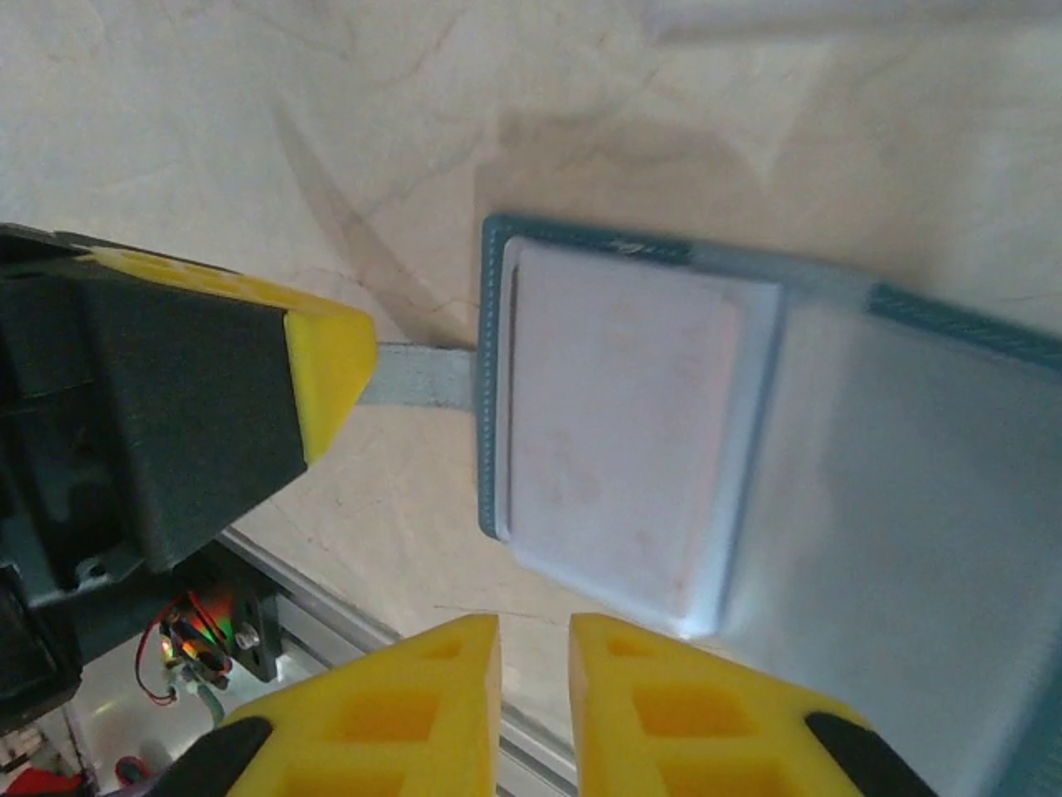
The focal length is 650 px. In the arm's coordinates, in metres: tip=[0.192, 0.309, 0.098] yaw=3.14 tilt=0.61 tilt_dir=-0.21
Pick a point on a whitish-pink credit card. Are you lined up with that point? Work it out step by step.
Whitish-pink credit card: pixel (624, 432)
Spot straight below the gripper: (716, 459)
Offset right in the picture ~ -0.023 m
Offset up in the picture ~ 0.003 m
Picture right, in the arm's axes = (cos(yaw), sin(yaw)) = (cos(3.14), sin(3.14)) = (-1.000, 0.002)
Picture up, in the arm's axes = (-sin(yaw), cos(yaw)) = (-0.002, -1.000)
Move = offset right * picture right + offset up * picture up = -0.023 * (-1.000, 0.002) + 0.003 * (-0.002, -1.000) = (0.023, -0.003) m
New position = tip + move = (0.192, 0.309) + (0.023, -0.003) = (0.215, 0.306) m
Length of the move = sqrt(0.023**2 + (-0.003)**2) = 0.023 m
Lined up (within 0.02 m)? 0.023 >= 0.02, so no
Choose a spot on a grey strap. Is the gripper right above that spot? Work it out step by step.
Grey strap: pixel (422, 374)
Spot straight below the gripper: (716, 459)
Offset right in the picture ~ -0.094 m
Offset up in the picture ~ 0.005 m
Picture right, in the arm's axes = (cos(yaw), sin(yaw)) = (cos(3.14), sin(3.14)) = (-1.000, 0.002)
Picture up, in the arm's axes = (-sin(yaw), cos(yaw)) = (-0.002, -1.000)
Move = offset right * picture right + offset up * picture up = -0.094 * (-1.000, 0.002) + 0.005 * (-0.002, -1.000) = (0.094, -0.005) m
New position = tip + move = (0.192, 0.309) + (0.094, -0.005) = (0.286, 0.304) m
Length of the move = sqrt(0.094**2 + (-0.005)**2) = 0.094 m
Lined up (within 0.02 m)? 0.094 >= 0.02, so no
